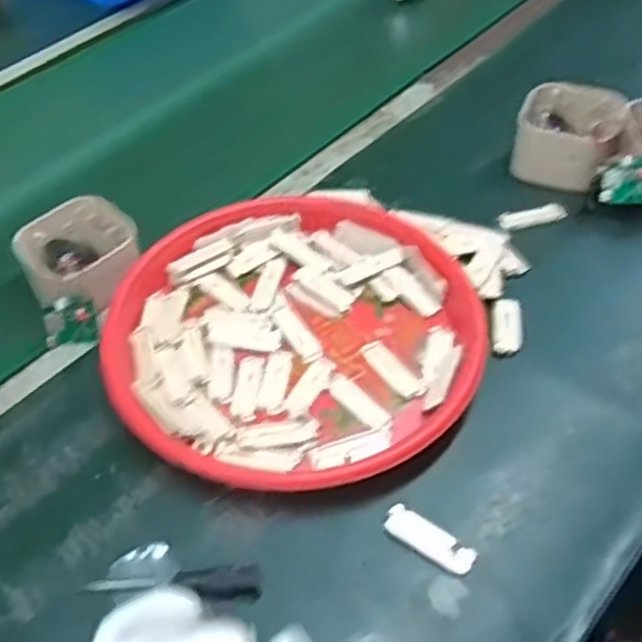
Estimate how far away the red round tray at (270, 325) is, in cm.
61.2
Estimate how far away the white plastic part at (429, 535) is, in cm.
48.5
